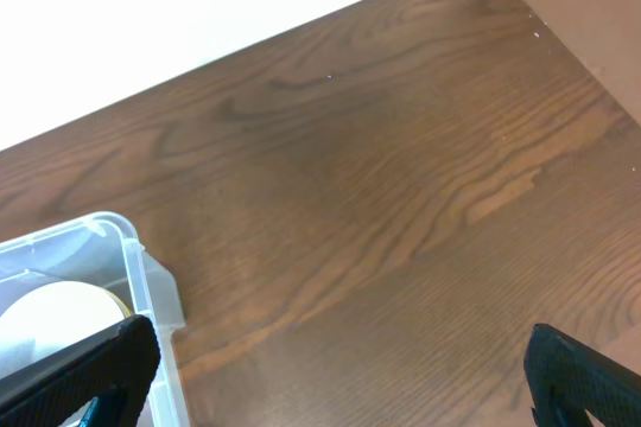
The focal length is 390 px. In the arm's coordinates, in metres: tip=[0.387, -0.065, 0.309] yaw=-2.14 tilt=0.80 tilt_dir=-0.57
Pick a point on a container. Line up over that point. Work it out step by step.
Container: at (87, 250)
Spot straight below the gripper: (335, 360)
Offset right in the picture ≈ -0.204 m
Offset up in the picture ≈ 0.081 m
Picture right, in the arm's axes = (cos(yaw), sin(yaw)) = (cos(-2.14), sin(-2.14)) = (-0.539, -0.842)
Picture up, in the arm's axes = (-sin(yaw), cos(yaw)) = (0.842, -0.539)
Move = offset right · picture right + offset up · picture up = -0.204 · (-0.539, -0.842) + 0.081 · (0.842, -0.539) = (0.178, 0.128) m
New position = tip + move = (0.387, -0.065) + (0.178, 0.128) = (0.565, 0.063) m
Length of the move = √(0.178² + 0.128²) = 0.219 m
Lined up already (within 0.02 m)? 0.219 ≥ 0.02, so no
